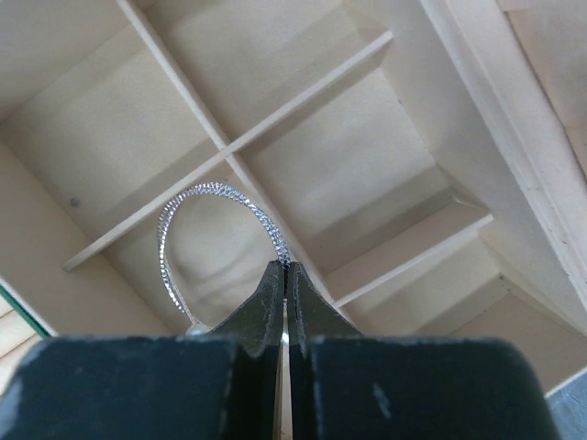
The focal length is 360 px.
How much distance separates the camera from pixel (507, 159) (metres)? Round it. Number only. 0.12
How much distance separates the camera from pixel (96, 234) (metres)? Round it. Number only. 0.17
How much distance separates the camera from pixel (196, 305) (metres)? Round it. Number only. 0.18
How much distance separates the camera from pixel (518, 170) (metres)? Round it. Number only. 0.13
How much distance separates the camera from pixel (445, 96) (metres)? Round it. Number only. 0.13
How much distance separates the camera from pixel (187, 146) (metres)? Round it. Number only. 0.17
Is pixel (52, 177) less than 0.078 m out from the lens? Nope.
